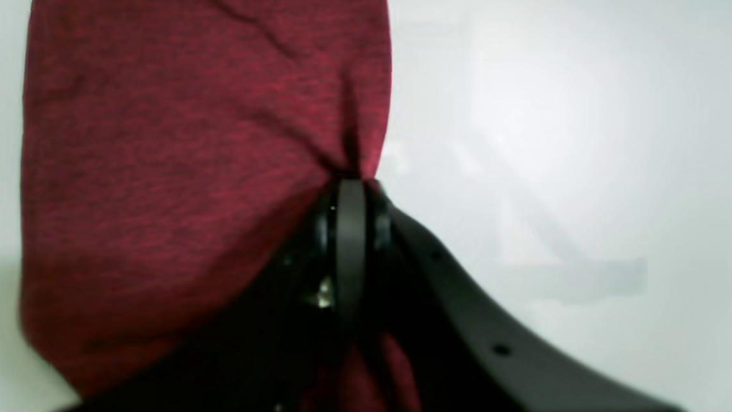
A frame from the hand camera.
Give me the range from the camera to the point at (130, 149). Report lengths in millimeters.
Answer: 113 millimeters
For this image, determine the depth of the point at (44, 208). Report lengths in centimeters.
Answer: 11.1 centimeters
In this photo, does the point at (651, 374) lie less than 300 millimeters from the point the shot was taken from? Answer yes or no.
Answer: Yes
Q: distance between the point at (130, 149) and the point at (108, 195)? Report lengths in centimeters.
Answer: 1.6 centimeters
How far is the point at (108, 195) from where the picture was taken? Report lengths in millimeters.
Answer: 113 millimeters
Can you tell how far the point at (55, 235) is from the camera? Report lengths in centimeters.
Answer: 11.1 centimeters
